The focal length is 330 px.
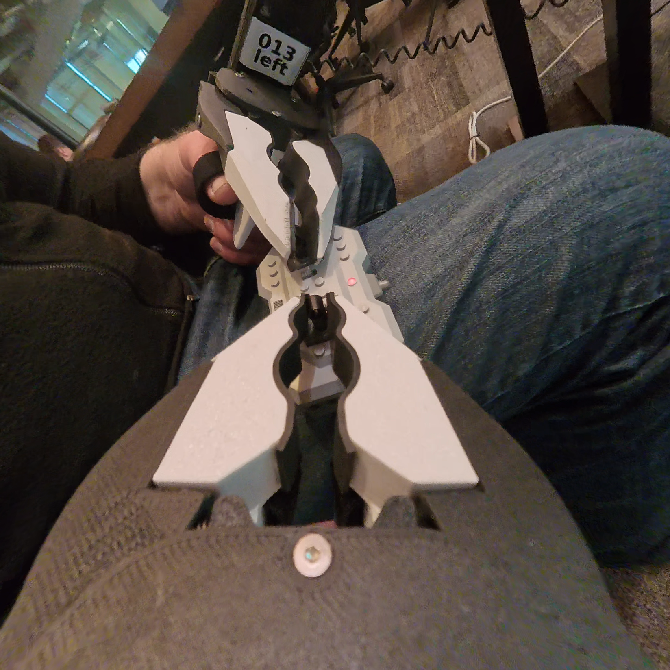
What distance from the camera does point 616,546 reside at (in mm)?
302

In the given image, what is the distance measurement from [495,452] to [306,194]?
15.7 centimetres

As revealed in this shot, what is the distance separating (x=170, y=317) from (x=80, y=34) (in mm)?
6681

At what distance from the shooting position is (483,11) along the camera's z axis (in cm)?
158.6

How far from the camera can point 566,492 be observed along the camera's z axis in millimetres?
260

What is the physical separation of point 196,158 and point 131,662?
24.5cm

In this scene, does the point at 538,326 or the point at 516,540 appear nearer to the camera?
the point at 516,540

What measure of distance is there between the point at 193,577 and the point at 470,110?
1638 mm

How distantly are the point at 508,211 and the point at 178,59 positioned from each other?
0.529 metres

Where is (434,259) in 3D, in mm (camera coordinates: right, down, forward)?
(52, -40, 176)

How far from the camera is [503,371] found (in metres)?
0.173

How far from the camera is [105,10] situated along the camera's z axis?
4192 mm

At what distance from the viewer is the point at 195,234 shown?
32.2 cm

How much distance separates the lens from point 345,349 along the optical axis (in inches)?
4.01

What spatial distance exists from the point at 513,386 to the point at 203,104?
227 millimetres

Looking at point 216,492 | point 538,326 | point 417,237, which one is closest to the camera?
point 216,492

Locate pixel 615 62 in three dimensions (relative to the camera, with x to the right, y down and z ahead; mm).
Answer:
(602, -592, 734)

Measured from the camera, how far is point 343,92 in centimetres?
222.3

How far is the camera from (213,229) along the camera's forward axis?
0.250 m

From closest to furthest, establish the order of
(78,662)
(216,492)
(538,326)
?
(78,662), (216,492), (538,326)

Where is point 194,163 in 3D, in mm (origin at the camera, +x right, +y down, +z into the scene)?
(-96, -117, 214)

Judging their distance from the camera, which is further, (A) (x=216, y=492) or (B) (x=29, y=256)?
(B) (x=29, y=256)
